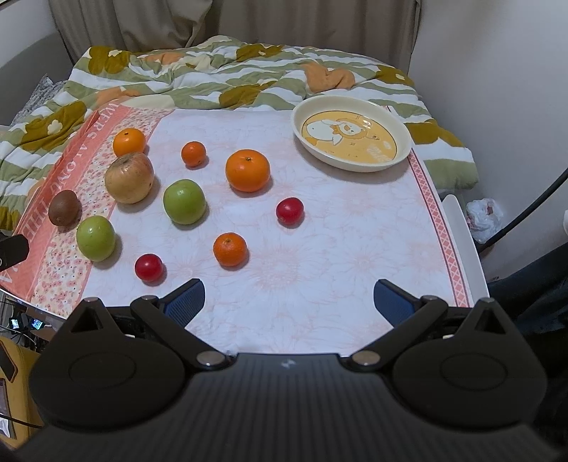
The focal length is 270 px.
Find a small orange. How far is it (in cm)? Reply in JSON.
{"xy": [247, 169], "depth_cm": 32.4}
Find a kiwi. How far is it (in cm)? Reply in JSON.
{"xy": [64, 209], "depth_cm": 28.4}
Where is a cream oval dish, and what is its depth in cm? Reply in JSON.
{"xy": [351, 133], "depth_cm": 43.4}
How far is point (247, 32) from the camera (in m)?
1.245
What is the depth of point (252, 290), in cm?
27.2
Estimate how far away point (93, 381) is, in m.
0.038
